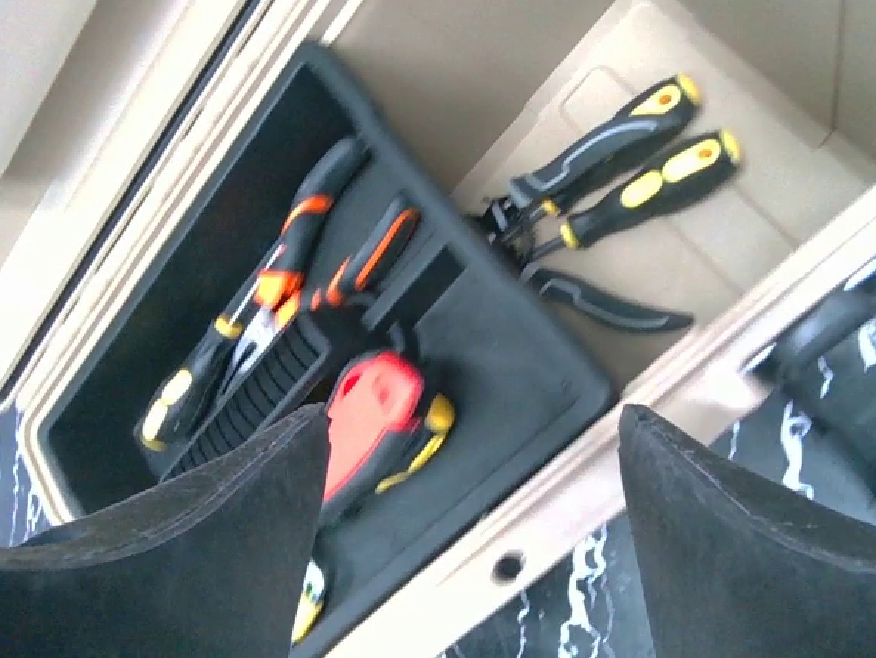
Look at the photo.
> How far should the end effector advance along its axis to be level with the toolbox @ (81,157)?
189mm.
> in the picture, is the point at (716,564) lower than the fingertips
Yes.
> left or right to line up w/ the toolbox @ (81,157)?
Left.
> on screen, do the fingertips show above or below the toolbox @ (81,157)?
Below.
